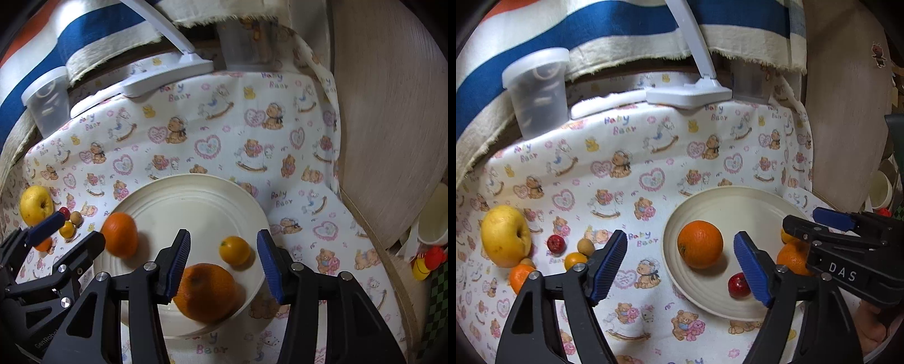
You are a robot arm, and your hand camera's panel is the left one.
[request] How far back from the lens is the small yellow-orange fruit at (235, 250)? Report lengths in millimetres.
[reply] It's about 141mm away.
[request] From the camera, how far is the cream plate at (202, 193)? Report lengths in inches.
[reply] 9in or so.
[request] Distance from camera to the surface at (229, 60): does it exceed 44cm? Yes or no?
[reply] no
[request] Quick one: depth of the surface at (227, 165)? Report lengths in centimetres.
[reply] The depth is 23cm.
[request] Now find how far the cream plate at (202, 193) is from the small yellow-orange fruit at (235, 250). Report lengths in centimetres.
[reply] It's about 10cm.
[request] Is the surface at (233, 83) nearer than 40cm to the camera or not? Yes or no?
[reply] yes
